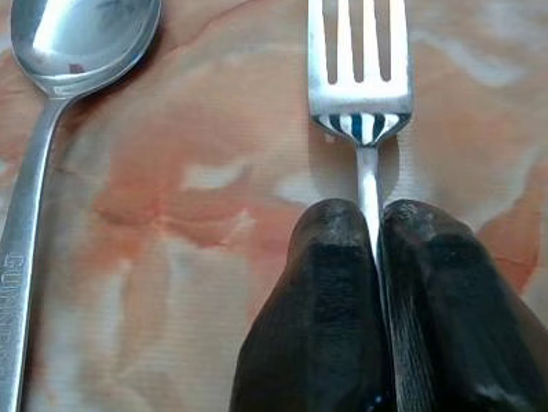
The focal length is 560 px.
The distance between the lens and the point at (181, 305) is 10.5 cm.
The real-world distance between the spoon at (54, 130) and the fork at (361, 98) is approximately 7.0 cm.
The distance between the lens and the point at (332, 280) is 7.2 cm.
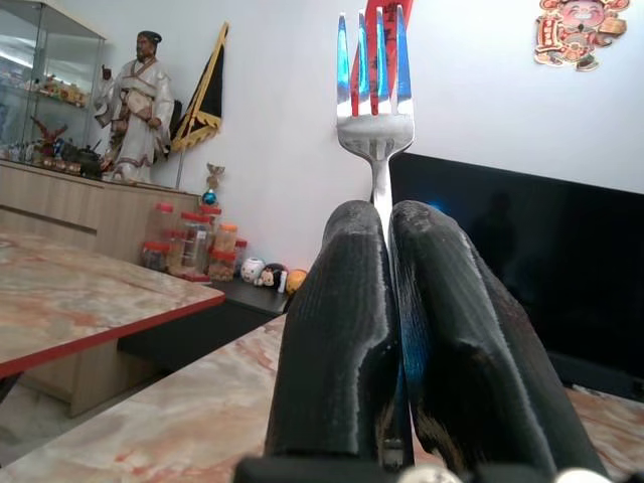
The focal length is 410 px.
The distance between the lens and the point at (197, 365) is 51.6 cm.
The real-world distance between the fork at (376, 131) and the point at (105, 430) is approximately 36.9 cm.
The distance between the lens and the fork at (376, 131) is 12.1 cm.
